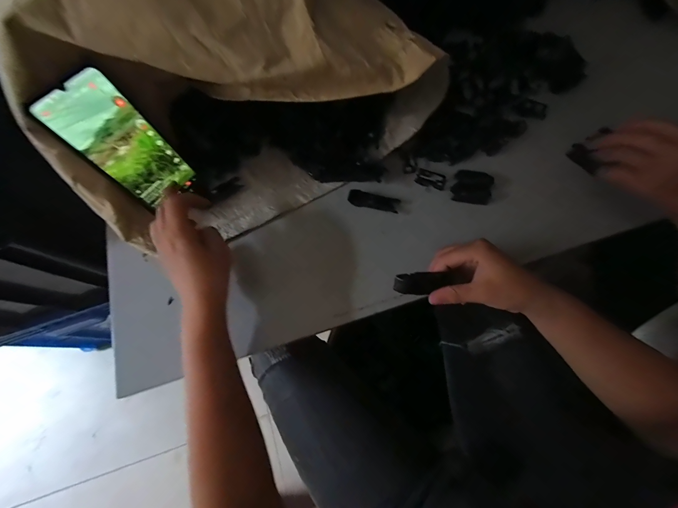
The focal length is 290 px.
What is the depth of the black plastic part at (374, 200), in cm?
38.6
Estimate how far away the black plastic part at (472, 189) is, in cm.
38.8
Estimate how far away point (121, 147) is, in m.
0.327
